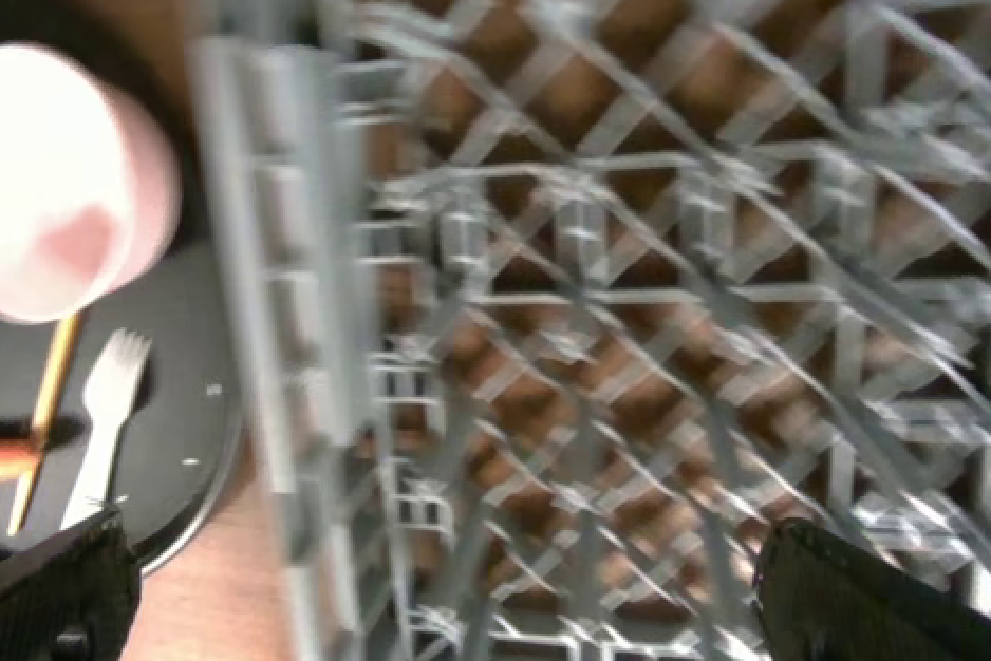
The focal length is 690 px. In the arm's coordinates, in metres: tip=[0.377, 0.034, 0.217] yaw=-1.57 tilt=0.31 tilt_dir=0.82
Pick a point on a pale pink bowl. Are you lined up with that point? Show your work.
Pale pink bowl: at (43, 153)
Where the gripper would land: (561, 278)
Error right in the picture ≈ -0.262 m
Error up in the picture ≈ 0.052 m
Picture right, in the arm's axes = (cos(yaw), sin(yaw)) = (cos(-1.57), sin(-1.57)) = (0.001, -1.000)
Picture up, in the arm's axes = (-sin(yaw), cos(yaw)) = (1.000, 0.001)
Move = error right * picture right + error up * picture up = -0.262 * (0.001, -1.000) + 0.052 * (1.000, 0.001) = (0.052, 0.262) m
Goal = tip + move = (0.377, 0.034) + (0.052, 0.262) = (0.429, 0.296) m
Length of the move = sqrt(0.052^2 + 0.262^2) = 0.267 m
Lined up (within 0.02 m)? 0.267 >= 0.02, so no
